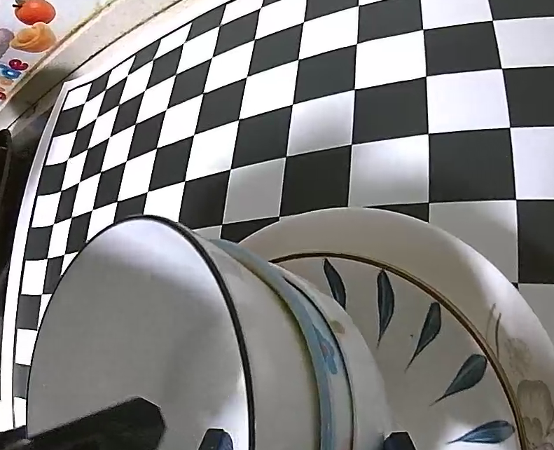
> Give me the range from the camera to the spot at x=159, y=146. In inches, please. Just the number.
12.8
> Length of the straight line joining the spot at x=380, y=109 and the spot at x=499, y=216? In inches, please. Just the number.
3.4
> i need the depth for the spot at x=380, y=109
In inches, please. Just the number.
8.6
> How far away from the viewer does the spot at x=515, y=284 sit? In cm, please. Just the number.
15.4
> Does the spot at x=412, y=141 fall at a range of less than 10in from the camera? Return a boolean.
true
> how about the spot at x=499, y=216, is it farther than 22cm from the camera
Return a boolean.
false
